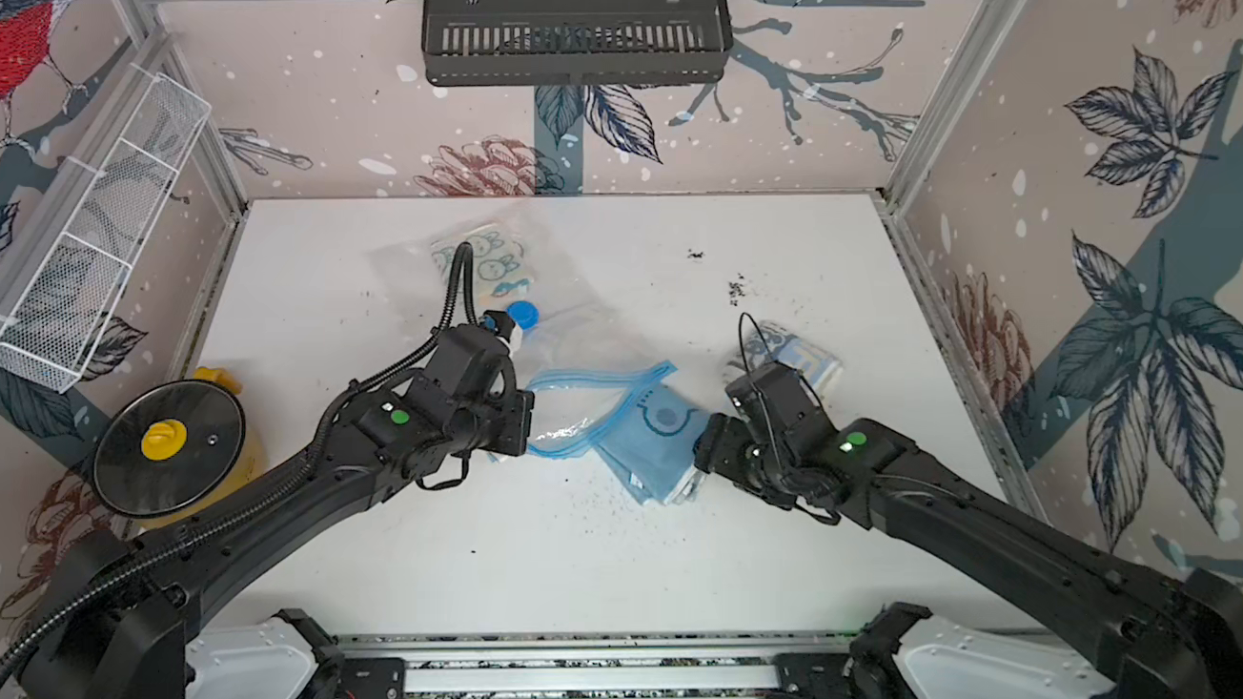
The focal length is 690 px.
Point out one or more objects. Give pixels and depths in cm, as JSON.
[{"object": "yellow pot black lid", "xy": [169, 443], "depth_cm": 79.1}, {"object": "black hanging wire basket", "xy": [474, 33], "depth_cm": 95.4}]
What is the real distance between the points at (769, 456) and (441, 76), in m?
0.612
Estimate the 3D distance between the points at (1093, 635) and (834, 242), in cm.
80.0
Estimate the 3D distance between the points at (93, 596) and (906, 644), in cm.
66.2
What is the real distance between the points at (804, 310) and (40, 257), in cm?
100.8
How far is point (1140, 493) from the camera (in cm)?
75.8
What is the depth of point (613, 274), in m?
1.109
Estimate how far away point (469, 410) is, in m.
0.676
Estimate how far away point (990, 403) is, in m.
1.024
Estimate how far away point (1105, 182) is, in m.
0.778
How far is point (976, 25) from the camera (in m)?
0.999
